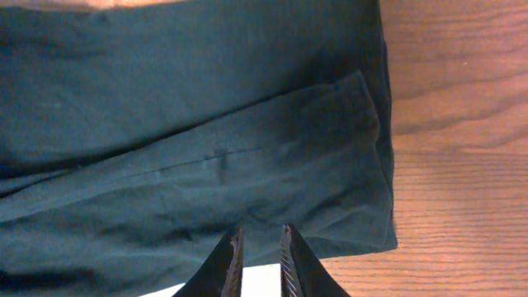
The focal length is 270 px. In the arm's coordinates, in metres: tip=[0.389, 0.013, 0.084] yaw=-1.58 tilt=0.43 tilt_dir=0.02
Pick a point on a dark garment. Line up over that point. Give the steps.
Dark garment: pixel (195, 110)
Where the gripper would land: (263, 196)
Error right in the image ≈ -0.049 m
Error up in the image ≈ 0.061 m
Image right, in the arm's axes = (cos(yaw), sin(yaw)) = (cos(-1.58), sin(-1.58)) = (-0.009, -1.000)
Image up, in the arm's axes = (-sin(yaw), cos(yaw)) = (1.000, -0.009)
Move = error right × image right + error up × image up = -0.049 × (-0.009, -1.000) + 0.061 × (1.000, -0.009) = (0.061, 0.048) m
Goal = tip + move = (0.389, 0.013) + (0.061, 0.048) = (0.450, 0.061) m
Length of the move = √(0.061² + 0.048²) = 0.078 m
Lined up before moving (within 0.02 m)? 0.078 ≥ 0.02, so no
